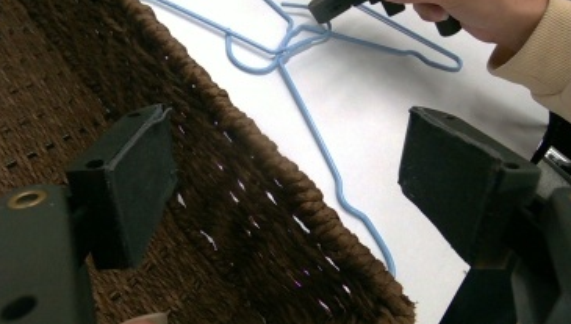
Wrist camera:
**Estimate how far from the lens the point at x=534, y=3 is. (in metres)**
0.298 metres

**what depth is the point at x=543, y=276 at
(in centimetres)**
7.1 centimetres

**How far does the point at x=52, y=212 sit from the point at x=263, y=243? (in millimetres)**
97 millimetres

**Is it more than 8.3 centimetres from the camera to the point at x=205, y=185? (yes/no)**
Yes

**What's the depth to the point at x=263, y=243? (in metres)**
0.150 metres

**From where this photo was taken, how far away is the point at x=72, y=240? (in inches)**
2.3 inches

